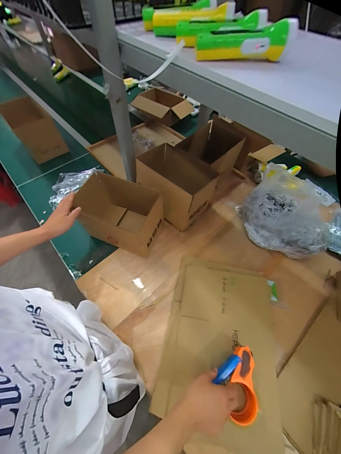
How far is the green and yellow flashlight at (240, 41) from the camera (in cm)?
32.9
